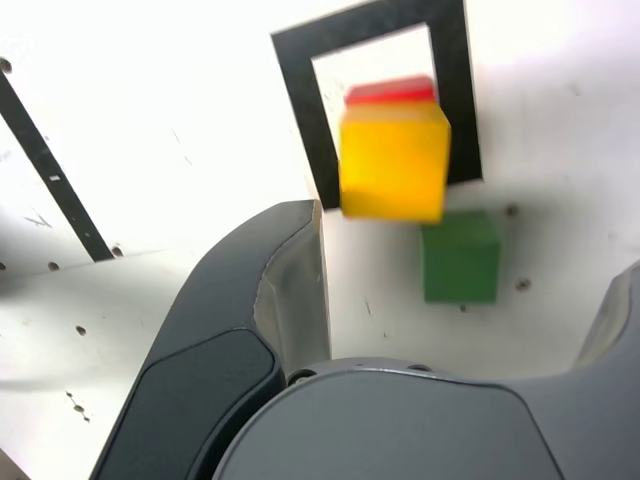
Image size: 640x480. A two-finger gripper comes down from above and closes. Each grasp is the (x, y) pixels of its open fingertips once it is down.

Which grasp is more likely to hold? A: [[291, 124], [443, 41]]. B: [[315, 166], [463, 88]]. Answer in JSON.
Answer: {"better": "B", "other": "slips"}

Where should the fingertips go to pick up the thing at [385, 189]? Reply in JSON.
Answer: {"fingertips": [[321, 149], [464, 143]]}

